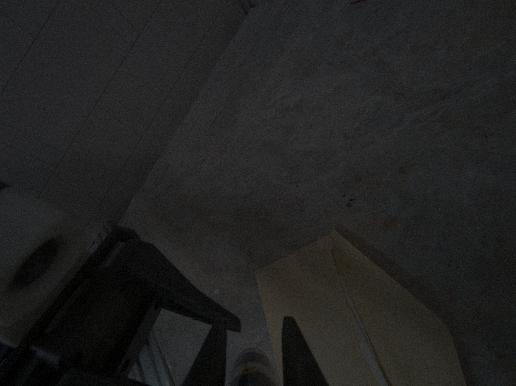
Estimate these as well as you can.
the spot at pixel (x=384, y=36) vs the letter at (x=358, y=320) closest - the letter at (x=358, y=320)
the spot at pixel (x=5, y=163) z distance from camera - 462 millimetres
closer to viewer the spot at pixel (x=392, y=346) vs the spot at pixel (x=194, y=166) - the spot at pixel (x=392, y=346)
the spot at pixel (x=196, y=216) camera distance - 410 millimetres
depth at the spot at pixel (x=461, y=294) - 181 millimetres
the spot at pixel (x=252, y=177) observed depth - 371 millimetres
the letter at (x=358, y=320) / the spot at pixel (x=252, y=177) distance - 242 millimetres
